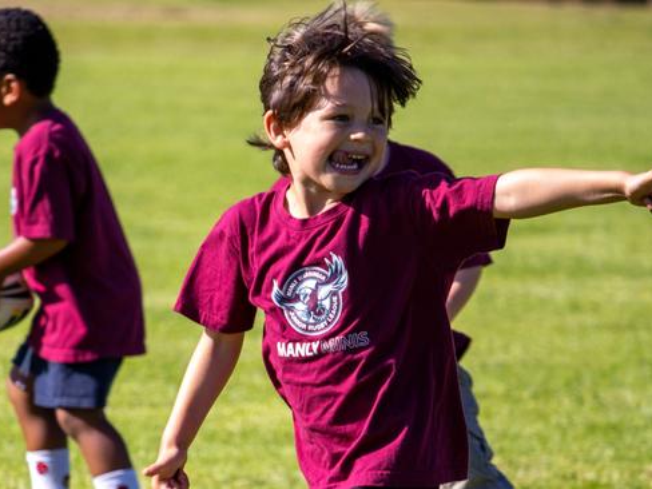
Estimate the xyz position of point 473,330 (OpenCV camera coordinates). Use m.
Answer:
(0.95, 0.55, 19.01)

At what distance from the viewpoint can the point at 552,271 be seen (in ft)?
75.3

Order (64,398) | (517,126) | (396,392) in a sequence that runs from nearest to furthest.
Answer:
(396,392) < (64,398) < (517,126)

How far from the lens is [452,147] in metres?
38.0

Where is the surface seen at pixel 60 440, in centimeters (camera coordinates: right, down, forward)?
(-88, 65, 983)

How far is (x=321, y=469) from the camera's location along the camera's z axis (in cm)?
714

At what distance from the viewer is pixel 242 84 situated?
53360 mm

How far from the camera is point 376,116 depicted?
22.7 ft

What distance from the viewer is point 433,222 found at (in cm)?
681

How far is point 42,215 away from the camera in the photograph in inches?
365

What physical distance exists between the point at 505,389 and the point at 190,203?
13592mm

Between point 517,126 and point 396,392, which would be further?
point 517,126

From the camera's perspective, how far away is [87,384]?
373 inches

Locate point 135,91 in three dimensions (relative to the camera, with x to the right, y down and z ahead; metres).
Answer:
(-3.21, -2.58, 50.10)

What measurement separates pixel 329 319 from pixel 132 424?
292 inches

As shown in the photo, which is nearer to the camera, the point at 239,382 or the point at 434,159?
the point at 434,159

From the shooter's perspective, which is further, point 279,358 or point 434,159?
point 434,159

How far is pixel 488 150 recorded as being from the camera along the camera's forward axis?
124 ft

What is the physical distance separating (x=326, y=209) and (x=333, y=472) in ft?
2.05

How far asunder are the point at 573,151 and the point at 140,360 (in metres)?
21.3

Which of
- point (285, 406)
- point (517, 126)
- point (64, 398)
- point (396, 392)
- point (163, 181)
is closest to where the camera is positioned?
point (396, 392)

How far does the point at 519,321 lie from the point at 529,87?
35574mm

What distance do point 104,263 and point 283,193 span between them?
8.03ft
